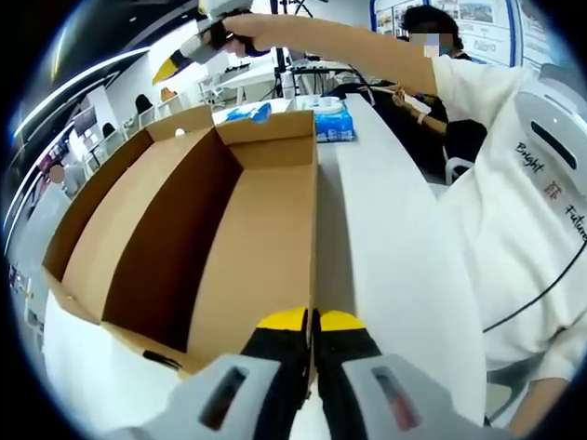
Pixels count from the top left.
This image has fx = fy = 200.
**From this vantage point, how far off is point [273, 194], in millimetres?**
That's 265 millimetres.

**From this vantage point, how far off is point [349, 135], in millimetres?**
That's 324 millimetres.

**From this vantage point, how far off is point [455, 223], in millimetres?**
That's 189 millimetres.

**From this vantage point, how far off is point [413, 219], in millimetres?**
That's 209 millimetres.

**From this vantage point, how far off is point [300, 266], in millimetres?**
That's 191 millimetres.

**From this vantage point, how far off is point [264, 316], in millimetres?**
That's 161 millimetres.

